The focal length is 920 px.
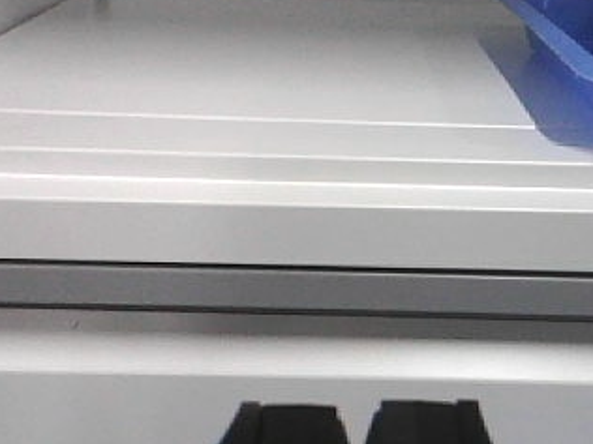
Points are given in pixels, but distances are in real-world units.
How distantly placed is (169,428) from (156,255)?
2.80 inches

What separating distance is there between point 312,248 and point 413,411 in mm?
220

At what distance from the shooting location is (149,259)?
1.089 ft

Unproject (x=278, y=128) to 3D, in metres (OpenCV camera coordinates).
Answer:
(-0.007, -0.040, 0.397)

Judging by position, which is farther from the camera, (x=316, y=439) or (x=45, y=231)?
(x=45, y=231)

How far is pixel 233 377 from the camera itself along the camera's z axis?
348 mm

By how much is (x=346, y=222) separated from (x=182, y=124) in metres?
0.110

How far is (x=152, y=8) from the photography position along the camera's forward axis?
67.2cm

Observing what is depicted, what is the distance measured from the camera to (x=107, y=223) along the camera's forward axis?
32.6 cm

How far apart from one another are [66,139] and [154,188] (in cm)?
6.5

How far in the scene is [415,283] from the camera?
33.6 centimetres

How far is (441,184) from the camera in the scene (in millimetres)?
339

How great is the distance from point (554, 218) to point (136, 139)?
16.9 cm

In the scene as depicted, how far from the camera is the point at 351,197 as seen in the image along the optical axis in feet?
1.082

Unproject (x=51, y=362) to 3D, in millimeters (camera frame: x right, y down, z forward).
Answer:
(-90, 52, 349)

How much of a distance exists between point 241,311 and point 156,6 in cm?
38.2

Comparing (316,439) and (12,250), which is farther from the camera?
(12,250)

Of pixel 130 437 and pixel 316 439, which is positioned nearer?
pixel 316 439

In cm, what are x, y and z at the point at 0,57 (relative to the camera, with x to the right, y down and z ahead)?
(-15.8, -8.9, 51.3)

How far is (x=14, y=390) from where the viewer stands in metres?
0.353

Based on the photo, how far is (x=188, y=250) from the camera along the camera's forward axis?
1.081 feet
